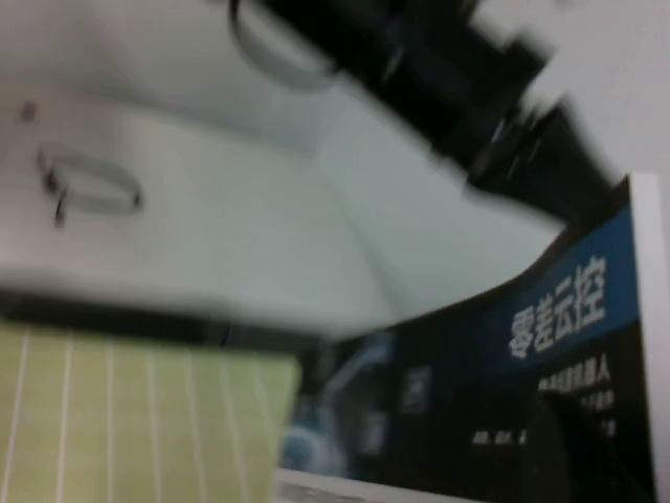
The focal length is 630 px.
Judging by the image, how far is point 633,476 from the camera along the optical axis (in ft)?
0.287

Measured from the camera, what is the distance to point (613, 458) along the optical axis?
0.089m

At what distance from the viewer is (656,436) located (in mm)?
94

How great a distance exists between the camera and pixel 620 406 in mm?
106

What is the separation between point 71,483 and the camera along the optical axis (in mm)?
504

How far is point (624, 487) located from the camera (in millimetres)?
81

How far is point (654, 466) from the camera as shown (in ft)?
0.302

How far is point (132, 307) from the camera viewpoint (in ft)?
2.209
